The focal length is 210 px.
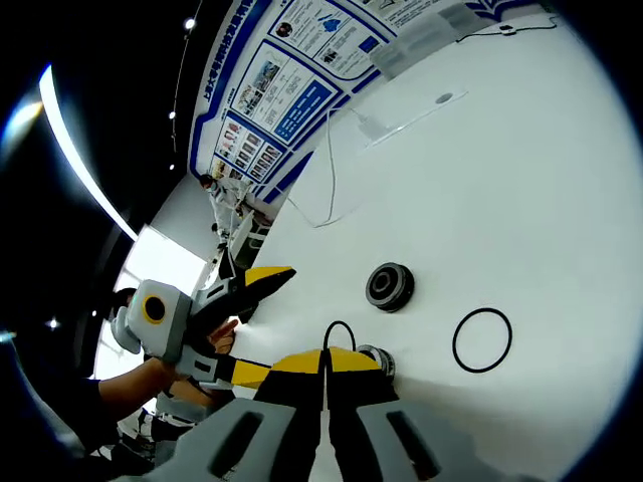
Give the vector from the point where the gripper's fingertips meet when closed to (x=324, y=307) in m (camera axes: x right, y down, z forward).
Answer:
(-0.006, 0.013, 0.138)

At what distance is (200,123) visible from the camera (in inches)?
93.12

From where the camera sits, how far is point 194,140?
2711 mm

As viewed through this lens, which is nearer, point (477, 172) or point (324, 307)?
point (477, 172)

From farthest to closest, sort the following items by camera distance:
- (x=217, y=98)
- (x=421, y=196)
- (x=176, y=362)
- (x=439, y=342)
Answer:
(x=217, y=98)
(x=421, y=196)
(x=176, y=362)
(x=439, y=342)

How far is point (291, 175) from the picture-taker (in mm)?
3004

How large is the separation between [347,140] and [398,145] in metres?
0.32

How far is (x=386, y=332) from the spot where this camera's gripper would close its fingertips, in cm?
6.7

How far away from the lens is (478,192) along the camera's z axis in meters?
0.16

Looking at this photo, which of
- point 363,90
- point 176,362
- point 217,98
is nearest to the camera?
point 176,362

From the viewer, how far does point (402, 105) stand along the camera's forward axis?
0.42m

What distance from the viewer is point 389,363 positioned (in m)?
0.14

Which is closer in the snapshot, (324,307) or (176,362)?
(176,362)

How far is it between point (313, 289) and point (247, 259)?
6.495 feet

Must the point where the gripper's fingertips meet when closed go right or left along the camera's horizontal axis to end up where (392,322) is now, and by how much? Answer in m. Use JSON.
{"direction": "right", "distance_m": 0.054}

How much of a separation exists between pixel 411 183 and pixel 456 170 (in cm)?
6.7

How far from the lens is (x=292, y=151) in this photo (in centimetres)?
259.0

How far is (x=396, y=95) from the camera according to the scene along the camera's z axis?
500 millimetres

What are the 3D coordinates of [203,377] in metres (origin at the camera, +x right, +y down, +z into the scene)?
(-0.110, 0.115, 0.142)

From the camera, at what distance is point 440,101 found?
0.28 metres

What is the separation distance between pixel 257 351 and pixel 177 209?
14.301 feet

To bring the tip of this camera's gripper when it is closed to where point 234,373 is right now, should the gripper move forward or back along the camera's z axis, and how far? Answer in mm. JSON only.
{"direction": "forward", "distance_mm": 21}

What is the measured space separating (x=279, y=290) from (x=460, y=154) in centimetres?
38.0

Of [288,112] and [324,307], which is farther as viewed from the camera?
[288,112]

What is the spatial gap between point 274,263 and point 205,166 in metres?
3.80

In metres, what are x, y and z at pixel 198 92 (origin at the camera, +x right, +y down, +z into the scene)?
(-1.694, -2.081, 1.873)

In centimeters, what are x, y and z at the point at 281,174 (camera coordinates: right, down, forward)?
(-66.1, -112.8, 303.0)
